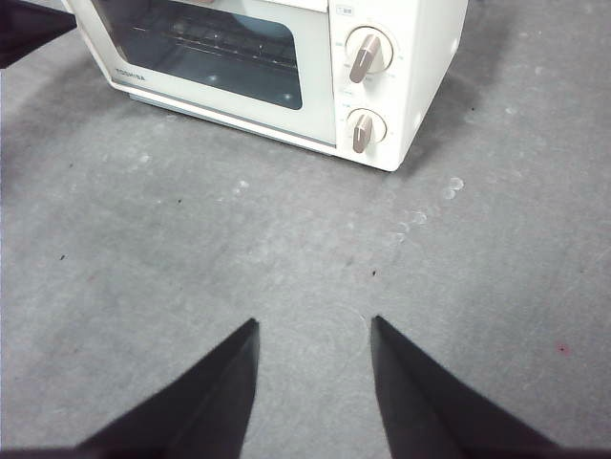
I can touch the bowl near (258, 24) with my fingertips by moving 5 cm to the left, 10 cm up and 29 cm forward.
